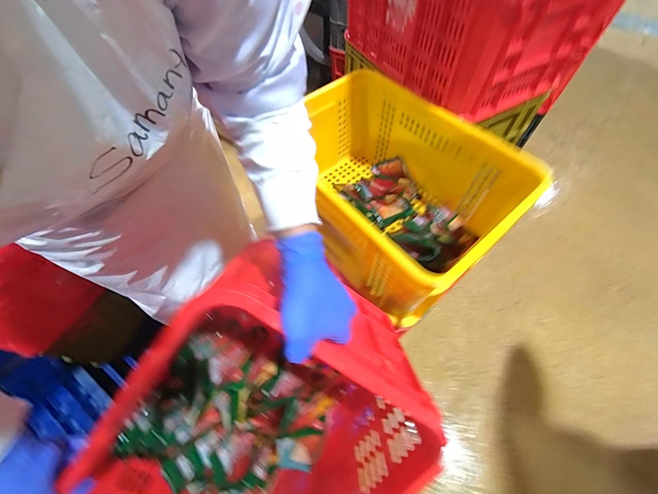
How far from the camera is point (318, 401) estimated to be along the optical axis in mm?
558

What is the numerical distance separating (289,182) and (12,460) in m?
0.406

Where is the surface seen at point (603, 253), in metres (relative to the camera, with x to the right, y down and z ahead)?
(1.275, 0.032, 1.302)

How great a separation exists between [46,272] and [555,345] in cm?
167.1

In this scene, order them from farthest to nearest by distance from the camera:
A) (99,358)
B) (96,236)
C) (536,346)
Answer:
(536,346) > (99,358) > (96,236)

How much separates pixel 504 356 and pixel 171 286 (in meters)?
1.174

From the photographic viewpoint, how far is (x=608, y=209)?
4.462 ft

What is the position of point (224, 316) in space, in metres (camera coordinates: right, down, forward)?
(-0.200, 0.133, 0.534)

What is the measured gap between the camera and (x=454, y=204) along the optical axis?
0.741 meters

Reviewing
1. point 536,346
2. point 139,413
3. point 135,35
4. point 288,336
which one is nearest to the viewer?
point 135,35

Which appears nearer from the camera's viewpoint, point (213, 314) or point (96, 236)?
point (96, 236)

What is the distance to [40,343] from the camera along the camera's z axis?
725 millimetres

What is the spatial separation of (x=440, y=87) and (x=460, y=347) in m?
0.922

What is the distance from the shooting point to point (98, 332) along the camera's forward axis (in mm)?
823

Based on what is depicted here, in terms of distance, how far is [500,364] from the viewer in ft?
3.511

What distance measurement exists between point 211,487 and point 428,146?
873 mm

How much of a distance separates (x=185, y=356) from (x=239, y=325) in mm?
108

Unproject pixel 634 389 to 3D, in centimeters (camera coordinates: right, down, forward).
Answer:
(112.8, 52.7, 103.4)

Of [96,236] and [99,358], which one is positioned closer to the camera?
[96,236]

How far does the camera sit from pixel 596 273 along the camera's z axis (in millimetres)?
1266

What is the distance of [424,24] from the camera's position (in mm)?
584

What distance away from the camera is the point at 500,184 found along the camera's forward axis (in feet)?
1.946

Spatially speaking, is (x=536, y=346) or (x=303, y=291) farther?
(x=536, y=346)
